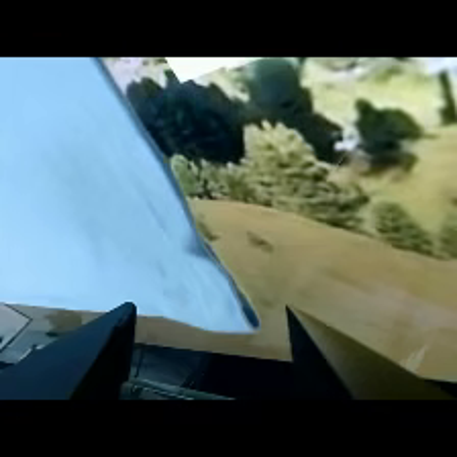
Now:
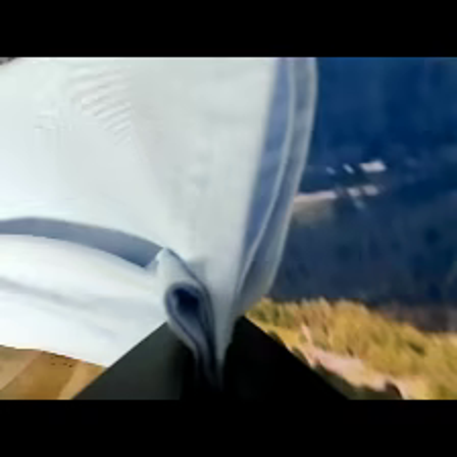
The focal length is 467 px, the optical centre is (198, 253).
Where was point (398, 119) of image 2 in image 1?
out of view
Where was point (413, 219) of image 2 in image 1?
out of view
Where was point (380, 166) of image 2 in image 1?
out of view
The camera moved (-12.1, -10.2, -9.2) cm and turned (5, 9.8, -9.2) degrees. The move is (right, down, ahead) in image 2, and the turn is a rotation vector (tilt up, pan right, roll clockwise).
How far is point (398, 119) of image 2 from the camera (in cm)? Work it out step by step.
In image 1: out of view, so can't triangulate
Estimated depth ~ 16.7 cm
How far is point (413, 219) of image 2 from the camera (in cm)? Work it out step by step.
In image 1: out of view, so can't triangulate
Estimated depth ~ 18.7 cm
